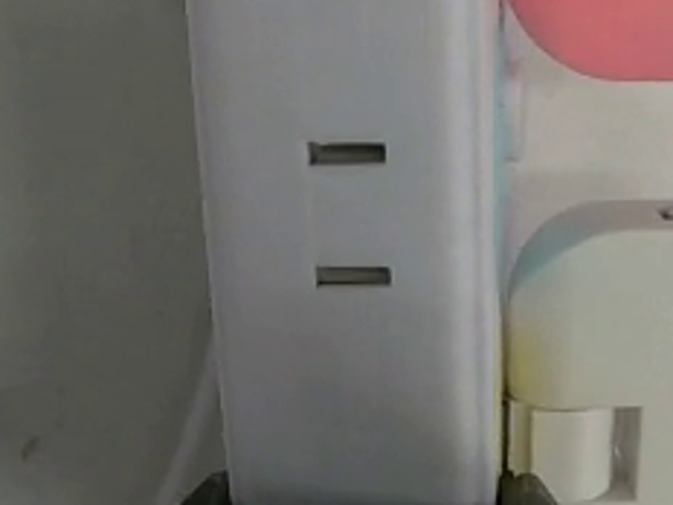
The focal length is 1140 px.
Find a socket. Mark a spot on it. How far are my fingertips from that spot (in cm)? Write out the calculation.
Where the fingertips would meet: pixel (379, 489), depth ~ 14.8 cm
Socket: pixel (323, 33), depth ~ 11.0 cm
Forward = object depth - fingertip depth = 11.0 - 14.8 = -3.8 cm
Right of the fingertips ~ -0.3 cm
Down from the fingertips ~ -5.1 cm
Straight-line distance = sqrt(forward**2 + right**2 + down**2) = sqrt((-3.8)**2 + (-0.3)**2 + (-5.1)**2) = 6.4 cm
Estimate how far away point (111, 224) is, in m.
0.168
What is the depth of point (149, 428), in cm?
18.0
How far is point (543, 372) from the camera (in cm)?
15.0
